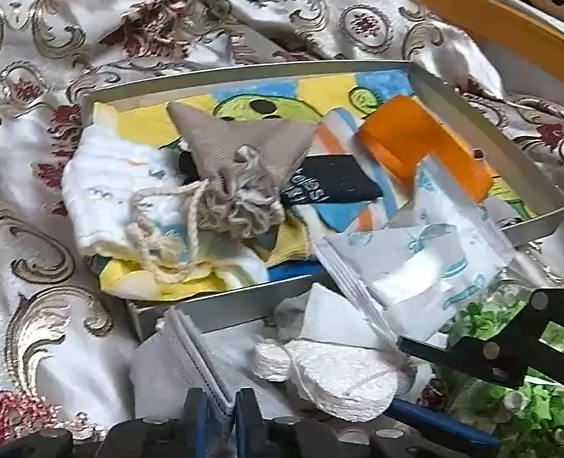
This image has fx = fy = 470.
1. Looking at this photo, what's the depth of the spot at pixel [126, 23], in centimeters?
Around 51.0 cm.
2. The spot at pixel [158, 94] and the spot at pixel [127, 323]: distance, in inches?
Around 9.9 in.
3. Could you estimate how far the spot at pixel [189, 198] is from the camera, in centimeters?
Around 24.8 cm.
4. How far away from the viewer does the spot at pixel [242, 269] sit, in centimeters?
Around 26.9 cm.
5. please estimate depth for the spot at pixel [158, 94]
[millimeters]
Around 421 mm.
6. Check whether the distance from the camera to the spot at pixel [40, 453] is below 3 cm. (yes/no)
No.
